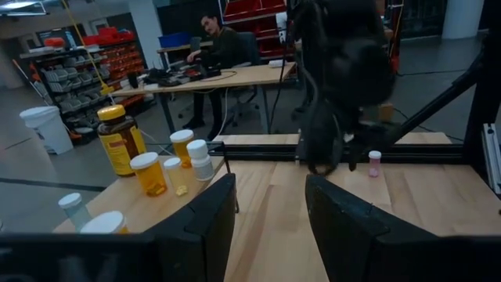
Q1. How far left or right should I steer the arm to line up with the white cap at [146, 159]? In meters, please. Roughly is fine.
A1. left 0.19

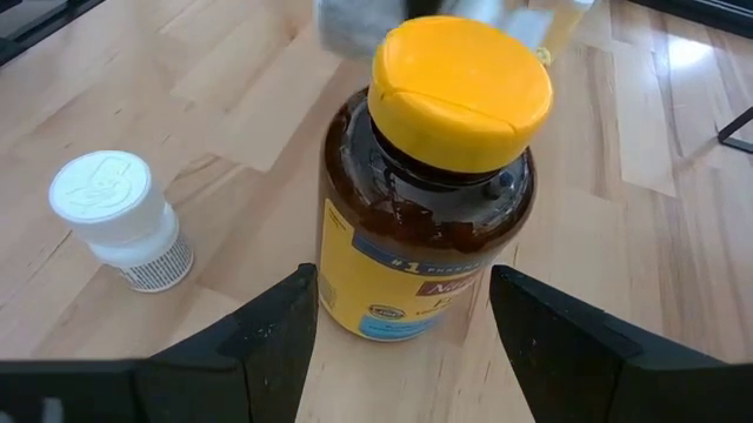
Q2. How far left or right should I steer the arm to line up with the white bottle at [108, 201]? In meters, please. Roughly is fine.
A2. left 0.11

